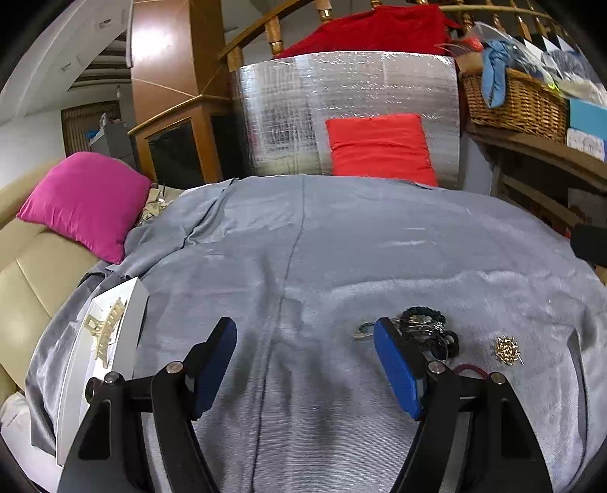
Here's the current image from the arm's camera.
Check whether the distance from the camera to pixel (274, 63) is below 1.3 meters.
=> Yes.
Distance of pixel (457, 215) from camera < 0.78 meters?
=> Yes.
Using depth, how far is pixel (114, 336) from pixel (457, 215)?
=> About 0.738 meters.
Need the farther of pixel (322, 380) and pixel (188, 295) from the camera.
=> Pixel (188, 295).
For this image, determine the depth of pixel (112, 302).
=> About 0.322 meters.
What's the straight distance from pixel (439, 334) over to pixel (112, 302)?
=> About 0.508 meters.
